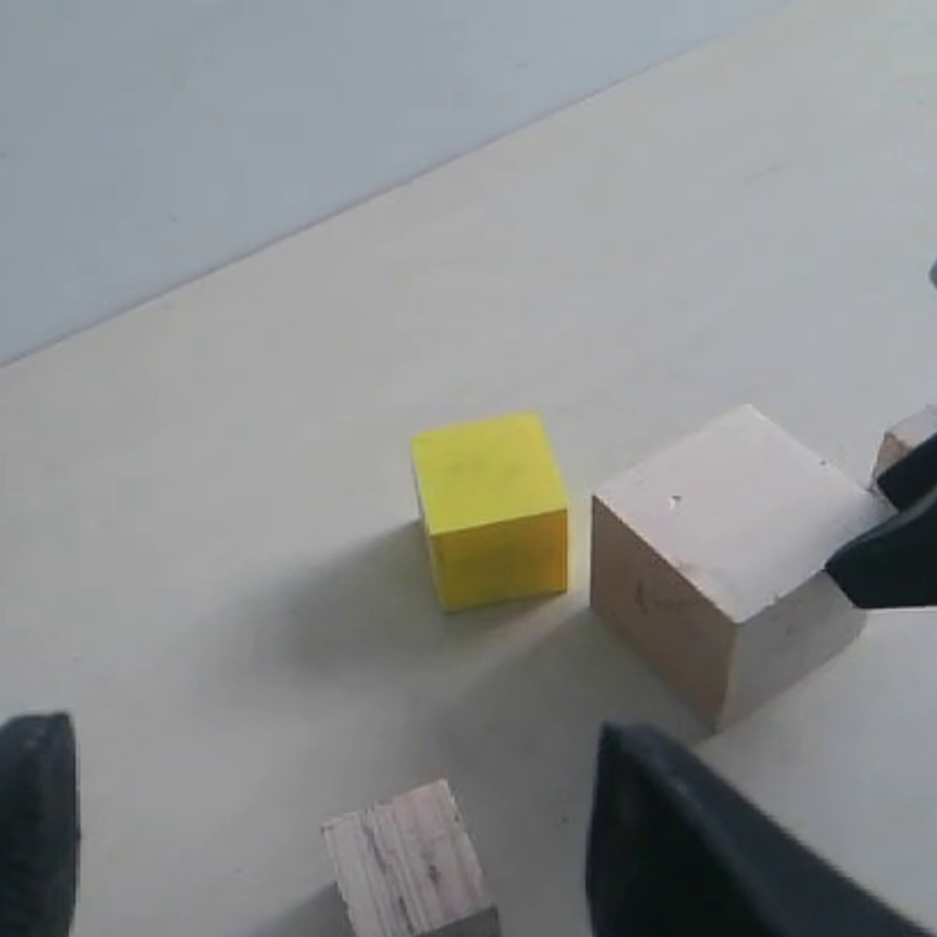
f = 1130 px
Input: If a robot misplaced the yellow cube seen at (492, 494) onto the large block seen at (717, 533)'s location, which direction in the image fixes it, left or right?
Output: left
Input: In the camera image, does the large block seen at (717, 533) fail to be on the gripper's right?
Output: no
